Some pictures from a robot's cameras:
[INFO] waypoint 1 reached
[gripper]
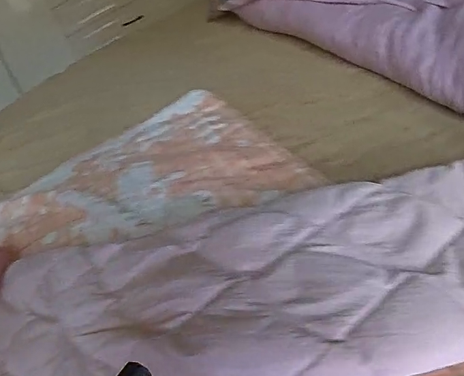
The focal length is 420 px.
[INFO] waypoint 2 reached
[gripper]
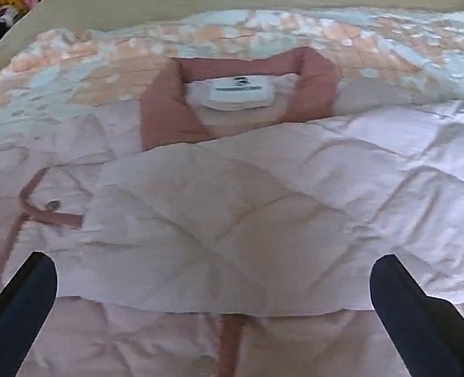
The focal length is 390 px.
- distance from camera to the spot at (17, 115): 0.55 m.
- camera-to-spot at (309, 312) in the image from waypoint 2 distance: 0.24 m.
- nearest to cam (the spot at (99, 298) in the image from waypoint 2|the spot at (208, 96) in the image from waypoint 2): The spot at (99, 298) in the image from waypoint 2.
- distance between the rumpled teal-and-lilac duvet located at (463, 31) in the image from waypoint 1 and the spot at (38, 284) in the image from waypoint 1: 0.51 m.
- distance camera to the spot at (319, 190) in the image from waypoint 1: 0.33 m.
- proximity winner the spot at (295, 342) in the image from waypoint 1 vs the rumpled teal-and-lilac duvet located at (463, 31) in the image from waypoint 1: The spot at (295, 342) in the image from waypoint 1.
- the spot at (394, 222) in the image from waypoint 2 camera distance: 0.26 m.
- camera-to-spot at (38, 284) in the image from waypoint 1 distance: 0.37 m.
